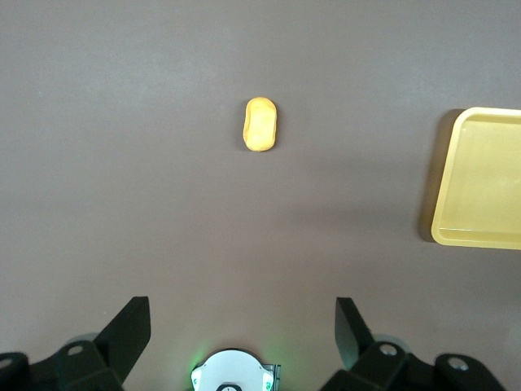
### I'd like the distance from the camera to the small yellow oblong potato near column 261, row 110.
Around 53.4 cm.

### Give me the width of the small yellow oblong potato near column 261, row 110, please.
Around 5.3 cm.

